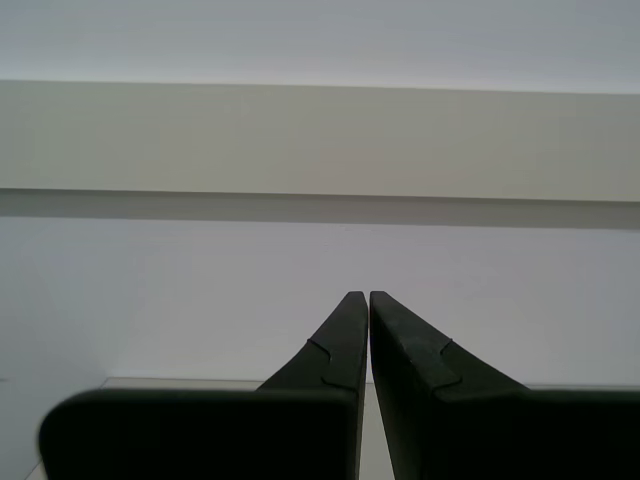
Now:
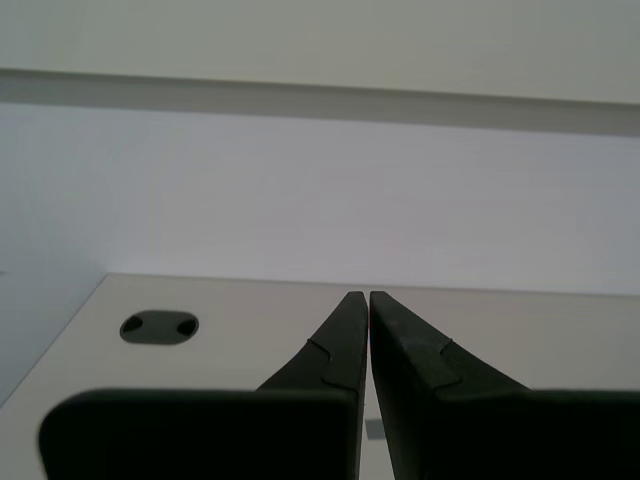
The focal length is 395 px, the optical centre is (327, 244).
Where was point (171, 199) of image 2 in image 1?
[176, 300]
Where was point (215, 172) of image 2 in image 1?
[219, 273]
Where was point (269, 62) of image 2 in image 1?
[271, 176]
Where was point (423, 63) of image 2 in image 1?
[416, 172]
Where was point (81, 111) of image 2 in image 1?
[92, 222]
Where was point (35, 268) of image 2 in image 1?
[37, 370]
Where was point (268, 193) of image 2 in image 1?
[271, 291]
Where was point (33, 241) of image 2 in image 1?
[38, 343]
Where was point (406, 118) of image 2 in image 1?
[403, 219]
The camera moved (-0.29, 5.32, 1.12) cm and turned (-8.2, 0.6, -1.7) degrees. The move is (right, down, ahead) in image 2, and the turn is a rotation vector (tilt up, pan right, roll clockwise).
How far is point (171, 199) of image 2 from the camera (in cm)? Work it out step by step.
In image 1: (176, 300)
Lens distortion: small
Without the rotation = (176, 300) rotated by (8.2, -0.6, 1.7) degrees = (172, 239)
Parallax in y = 239 − 199 = 40 px
Pixels from centre = 239 − 244 = -5 px
Depth = (focal length × move down − pixels from centre × move ahead) ÷ parallax = (395 × 5.32 − (-5) × 1.12) ÷ 40 = (2101.4 − (-5.6)) ÷ 40 = 2107 ÷ 40 = 52.7 cm
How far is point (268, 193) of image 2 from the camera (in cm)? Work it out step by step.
In image 1: (271, 291)
Lens distortion: small
Without the rotation = (271, 291) rotated by (8.2, -0.6, 1.7) degrees = (267, 233)
Parallax in y = 233 − 193 = 40 px
Pixels from centre = 233 − 244 = -11 px
Depth = (focal length × move down − pixels from centre × move ahead) ÷ parallax = (395 × 5.32 − (-11) × 1.12) ÷ 40 = (2101.4 − (-12.32)) ÷ 40 = 2113.72 ÷ 40 = 52.8 cm
